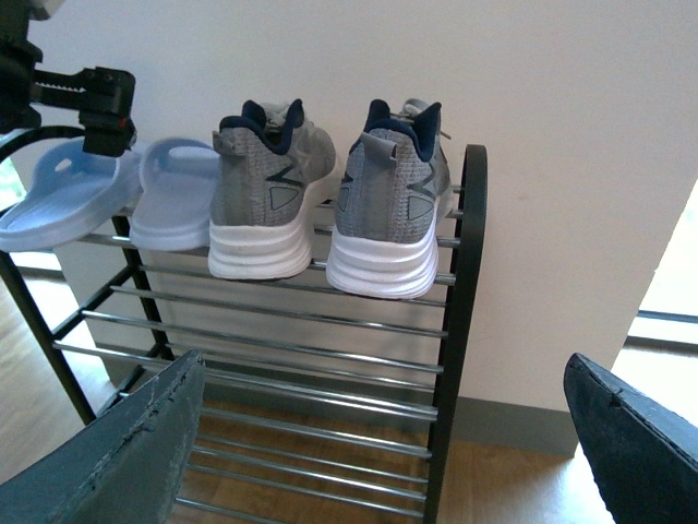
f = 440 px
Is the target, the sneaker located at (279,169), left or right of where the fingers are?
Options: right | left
left
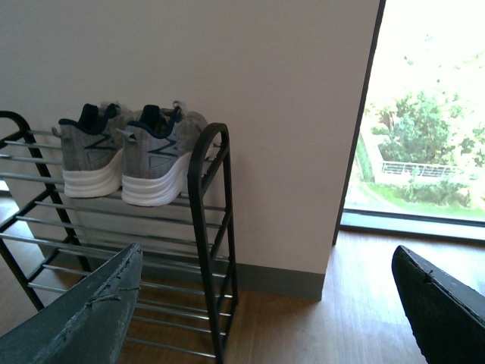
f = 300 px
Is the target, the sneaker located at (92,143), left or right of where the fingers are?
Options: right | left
left
